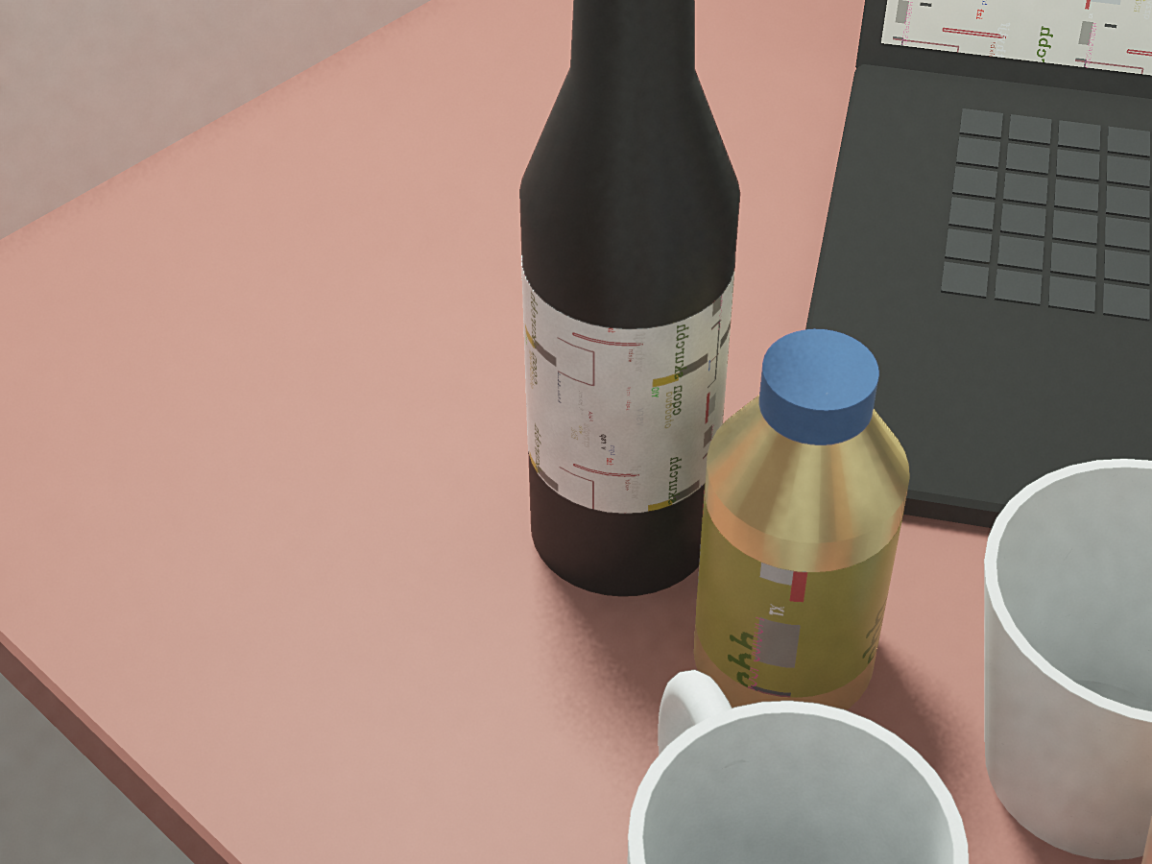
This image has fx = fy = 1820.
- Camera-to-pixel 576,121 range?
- about 18.2 in
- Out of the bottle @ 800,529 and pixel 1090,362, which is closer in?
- the bottle @ 800,529
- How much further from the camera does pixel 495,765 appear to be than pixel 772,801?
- about 3.7 in
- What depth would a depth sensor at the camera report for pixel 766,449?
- about 18.8 in
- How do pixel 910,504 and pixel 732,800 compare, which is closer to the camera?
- pixel 732,800
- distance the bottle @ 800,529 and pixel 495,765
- about 4.8 in
